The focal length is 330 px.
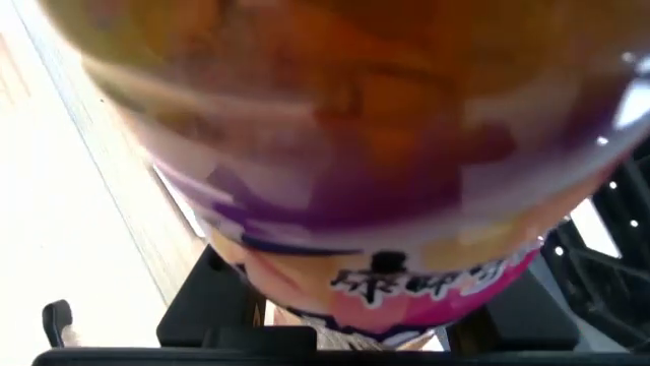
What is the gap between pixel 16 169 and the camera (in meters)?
0.28

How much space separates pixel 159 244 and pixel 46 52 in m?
0.20

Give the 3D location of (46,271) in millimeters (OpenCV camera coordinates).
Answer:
(-238, 76, 284)

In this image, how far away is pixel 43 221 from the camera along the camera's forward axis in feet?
0.93

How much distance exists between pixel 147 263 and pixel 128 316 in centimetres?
4.4

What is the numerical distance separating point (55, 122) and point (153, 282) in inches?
6.17

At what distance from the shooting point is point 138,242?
29.6 centimetres

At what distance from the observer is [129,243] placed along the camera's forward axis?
0.940ft

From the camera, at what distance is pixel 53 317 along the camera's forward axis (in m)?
0.28

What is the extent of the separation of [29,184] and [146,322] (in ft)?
0.51

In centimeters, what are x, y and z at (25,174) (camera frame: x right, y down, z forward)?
(-25.4, -0.8, 28.3)

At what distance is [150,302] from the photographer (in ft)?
0.90

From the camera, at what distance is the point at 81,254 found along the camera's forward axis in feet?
0.91

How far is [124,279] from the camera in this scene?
274mm
